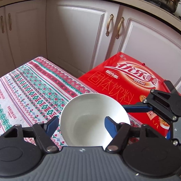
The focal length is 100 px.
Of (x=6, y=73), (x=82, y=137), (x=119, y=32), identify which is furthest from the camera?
(x=6, y=73)

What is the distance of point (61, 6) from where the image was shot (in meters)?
0.565

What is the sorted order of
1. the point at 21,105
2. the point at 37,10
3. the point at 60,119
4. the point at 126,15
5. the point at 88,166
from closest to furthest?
the point at 88,166
the point at 60,119
the point at 21,105
the point at 126,15
the point at 37,10

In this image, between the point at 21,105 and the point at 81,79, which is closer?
the point at 21,105

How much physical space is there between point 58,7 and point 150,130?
0.902m

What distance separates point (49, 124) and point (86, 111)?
0.087 metres

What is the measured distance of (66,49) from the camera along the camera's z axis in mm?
814

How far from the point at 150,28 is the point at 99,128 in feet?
1.799

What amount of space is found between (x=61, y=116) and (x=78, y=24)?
68.1cm

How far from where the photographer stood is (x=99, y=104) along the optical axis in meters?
0.187

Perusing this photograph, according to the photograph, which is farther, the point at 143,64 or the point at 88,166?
the point at 143,64

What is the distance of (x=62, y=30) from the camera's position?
71.4 centimetres

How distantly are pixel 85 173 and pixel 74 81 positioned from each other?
0.245 meters

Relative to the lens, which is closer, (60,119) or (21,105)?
(60,119)

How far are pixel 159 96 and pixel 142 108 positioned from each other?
0.039 m

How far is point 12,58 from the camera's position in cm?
66.3

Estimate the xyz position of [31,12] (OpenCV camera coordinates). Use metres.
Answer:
(-0.451, -0.629, 0.552)

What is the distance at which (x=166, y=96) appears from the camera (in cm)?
14.8

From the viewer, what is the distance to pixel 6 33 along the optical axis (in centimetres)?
48.7

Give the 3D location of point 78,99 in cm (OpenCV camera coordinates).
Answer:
(-2.0, 1.5, 17.4)

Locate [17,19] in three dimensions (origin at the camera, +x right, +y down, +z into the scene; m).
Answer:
(-0.527, -0.540, 0.494)

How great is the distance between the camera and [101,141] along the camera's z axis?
155 mm

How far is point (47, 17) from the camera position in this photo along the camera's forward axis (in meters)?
0.692
